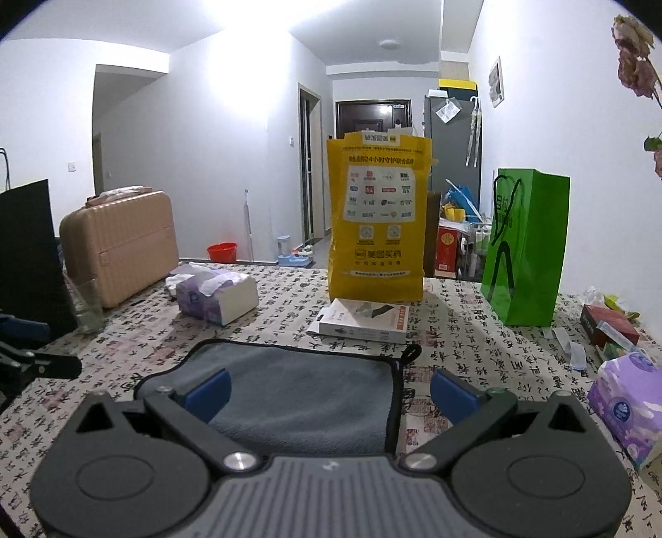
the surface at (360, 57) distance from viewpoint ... 3336 millimetres.
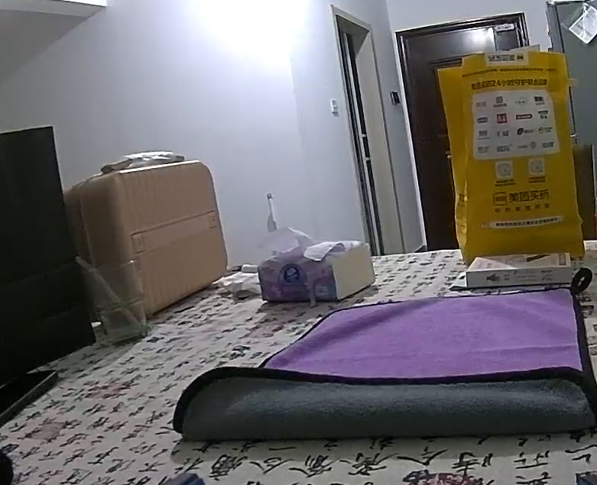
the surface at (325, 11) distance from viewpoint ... 3757 millimetres.
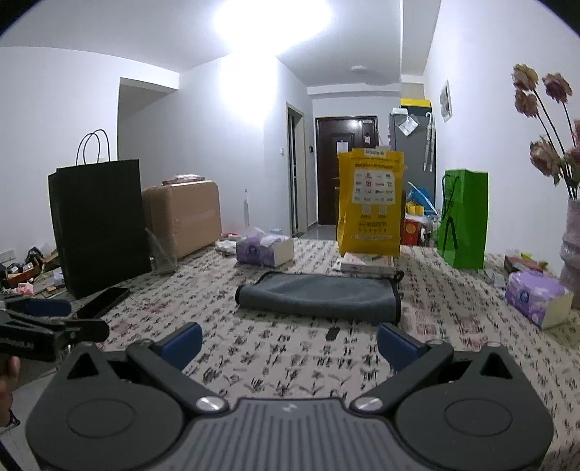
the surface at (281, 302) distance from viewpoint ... 465 millimetres.
